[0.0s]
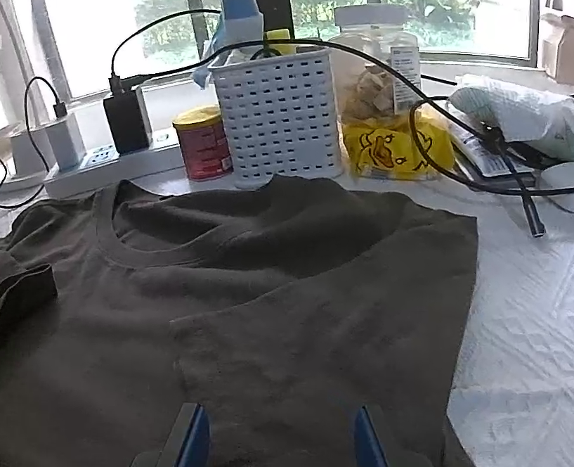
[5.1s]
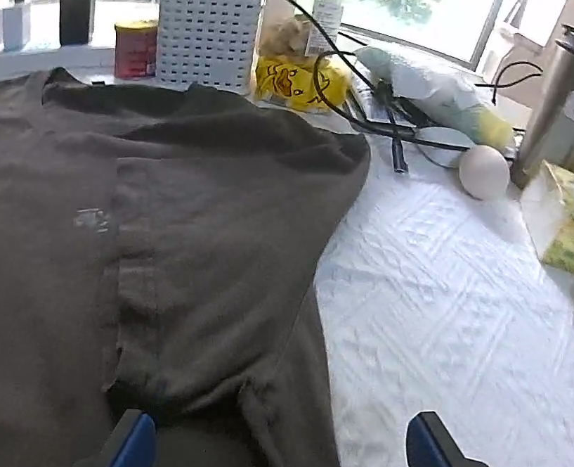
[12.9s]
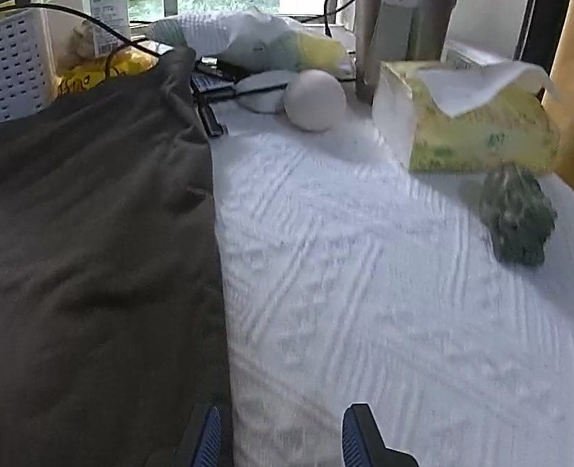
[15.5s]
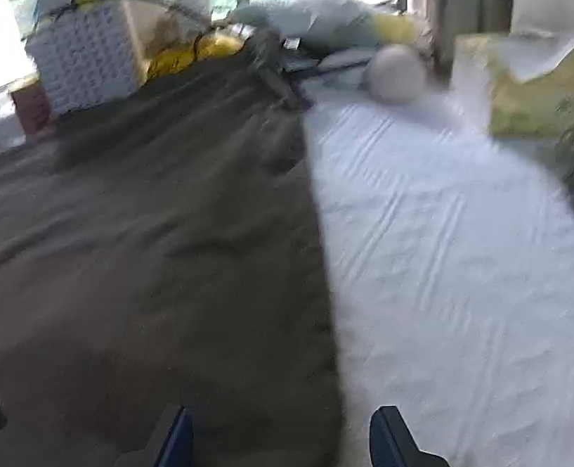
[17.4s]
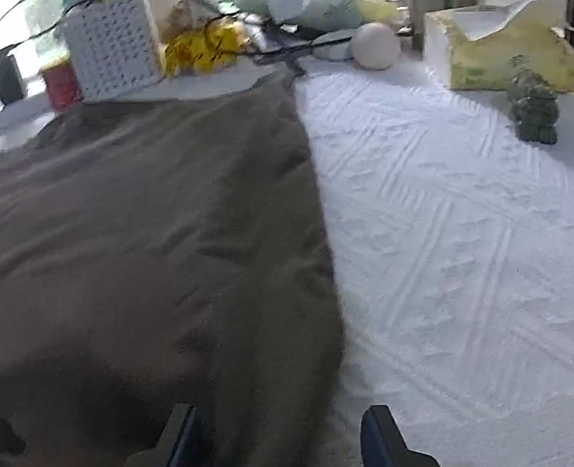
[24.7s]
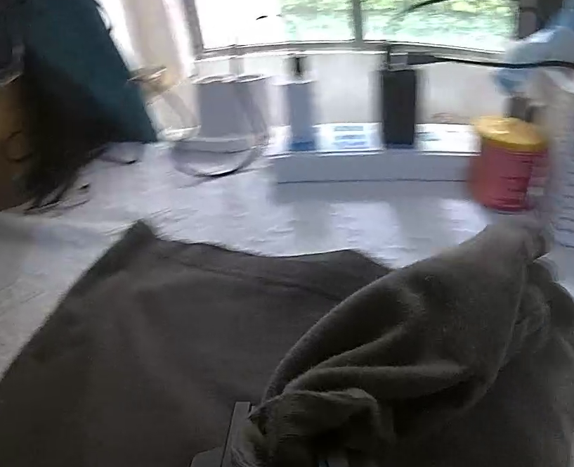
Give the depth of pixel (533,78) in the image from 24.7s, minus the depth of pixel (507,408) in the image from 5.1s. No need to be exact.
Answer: 3 inches
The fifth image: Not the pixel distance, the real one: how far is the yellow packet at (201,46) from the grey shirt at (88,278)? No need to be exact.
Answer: 13 inches
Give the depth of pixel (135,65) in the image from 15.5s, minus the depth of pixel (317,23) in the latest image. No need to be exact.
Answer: -54 inches
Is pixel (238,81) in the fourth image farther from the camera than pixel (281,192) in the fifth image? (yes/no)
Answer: yes
